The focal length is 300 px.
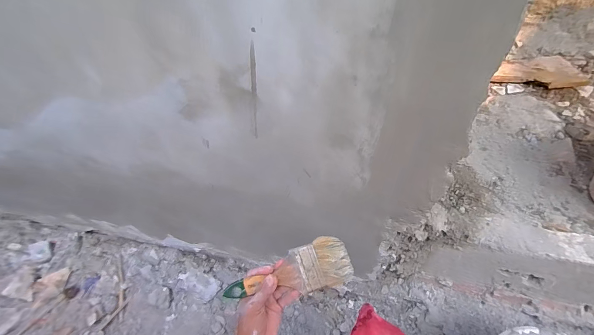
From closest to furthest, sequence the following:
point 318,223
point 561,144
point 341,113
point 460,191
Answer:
point 341,113 → point 318,223 → point 460,191 → point 561,144

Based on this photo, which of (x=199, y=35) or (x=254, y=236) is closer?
(x=199, y=35)

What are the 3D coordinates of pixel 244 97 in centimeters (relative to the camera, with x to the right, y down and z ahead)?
(-8.1, -10.7, 46.0)

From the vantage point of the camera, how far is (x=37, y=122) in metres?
0.662

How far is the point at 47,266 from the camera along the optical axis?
1.063 m

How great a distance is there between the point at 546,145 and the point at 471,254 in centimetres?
47.1

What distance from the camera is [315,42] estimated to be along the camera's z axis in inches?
14.52

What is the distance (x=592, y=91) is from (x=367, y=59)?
1138 millimetres

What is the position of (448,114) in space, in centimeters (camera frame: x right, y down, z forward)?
(19.6, -6.9, 39.6)

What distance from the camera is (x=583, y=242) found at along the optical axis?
2.088ft

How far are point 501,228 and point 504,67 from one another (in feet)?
2.548

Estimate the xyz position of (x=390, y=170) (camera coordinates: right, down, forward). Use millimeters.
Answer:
(151, 5, 491)

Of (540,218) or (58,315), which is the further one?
(58,315)

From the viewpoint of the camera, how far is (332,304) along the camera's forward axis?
0.843m

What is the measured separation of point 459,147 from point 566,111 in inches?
34.06

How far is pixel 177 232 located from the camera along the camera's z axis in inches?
35.31

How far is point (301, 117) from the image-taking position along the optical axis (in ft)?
1.502

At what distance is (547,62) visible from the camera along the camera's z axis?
3.770 feet

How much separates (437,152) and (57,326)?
118.1 cm

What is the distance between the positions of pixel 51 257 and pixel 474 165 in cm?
144.5

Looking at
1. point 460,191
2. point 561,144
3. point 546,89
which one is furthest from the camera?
point 546,89

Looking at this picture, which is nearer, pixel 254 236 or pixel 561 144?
pixel 254 236

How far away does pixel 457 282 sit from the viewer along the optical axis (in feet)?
2.552
